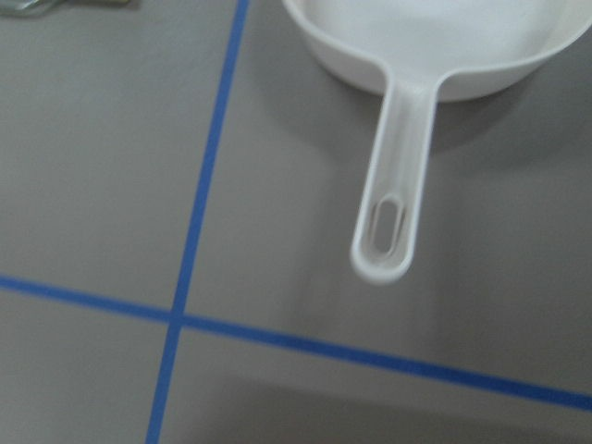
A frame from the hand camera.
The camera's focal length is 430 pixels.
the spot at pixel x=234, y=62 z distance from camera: 34.9 centimetres.
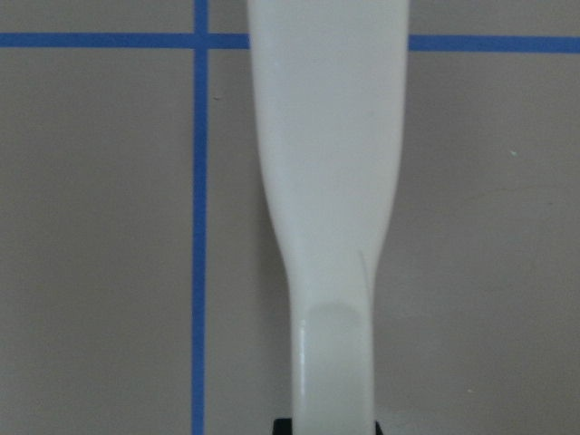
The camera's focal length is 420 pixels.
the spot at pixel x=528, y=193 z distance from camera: 27.5 centimetres.
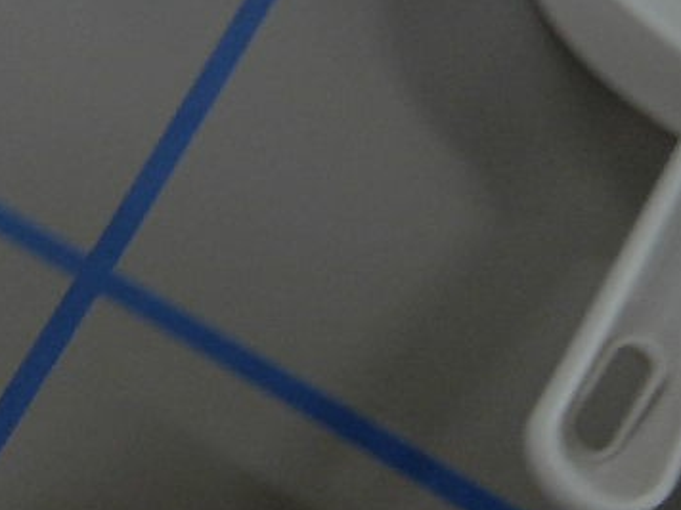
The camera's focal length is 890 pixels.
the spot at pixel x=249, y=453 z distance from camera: 29.6 centimetres.
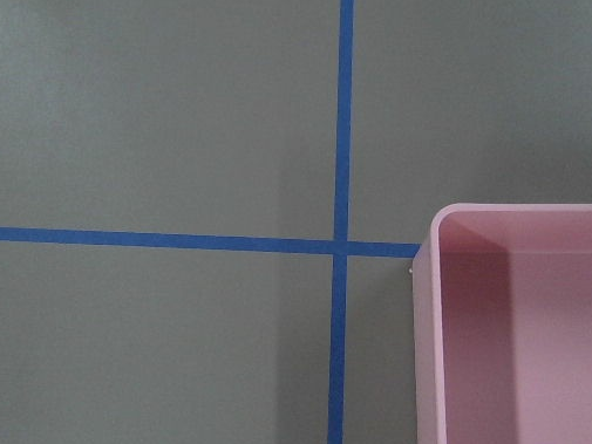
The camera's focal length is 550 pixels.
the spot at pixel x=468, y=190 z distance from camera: 39.1 centimetres.
